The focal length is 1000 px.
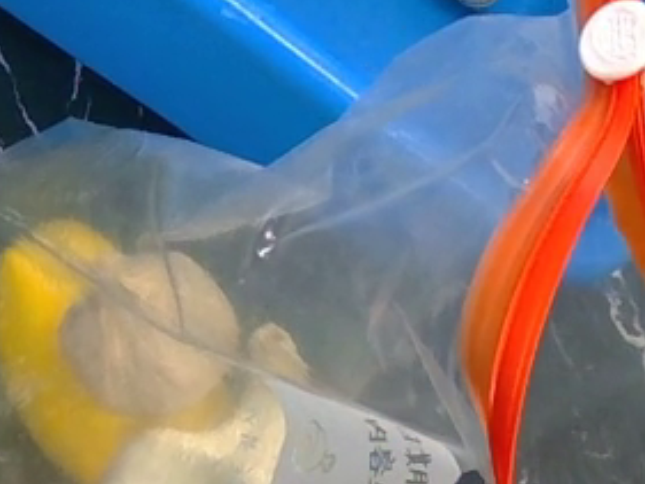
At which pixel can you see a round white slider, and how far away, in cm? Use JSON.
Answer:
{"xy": [625, 40], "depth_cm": 14.3}

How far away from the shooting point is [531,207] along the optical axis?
0.137m

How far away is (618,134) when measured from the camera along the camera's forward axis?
0.139m

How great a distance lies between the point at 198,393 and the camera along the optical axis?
11.24 inches

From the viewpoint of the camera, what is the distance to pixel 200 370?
0.937 feet

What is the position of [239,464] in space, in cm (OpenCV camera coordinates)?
(-2.2, 6.1, 27.6)

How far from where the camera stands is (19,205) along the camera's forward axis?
35.8 centimetres

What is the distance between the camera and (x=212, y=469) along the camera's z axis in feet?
0.918

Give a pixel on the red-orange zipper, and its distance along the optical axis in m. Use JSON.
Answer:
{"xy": [535, 244], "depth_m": 0.132}

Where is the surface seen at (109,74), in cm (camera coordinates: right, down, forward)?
(-7.0, -5.6, 36.9)

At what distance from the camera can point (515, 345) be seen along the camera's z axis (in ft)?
0.405

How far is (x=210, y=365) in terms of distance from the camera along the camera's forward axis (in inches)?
11.17
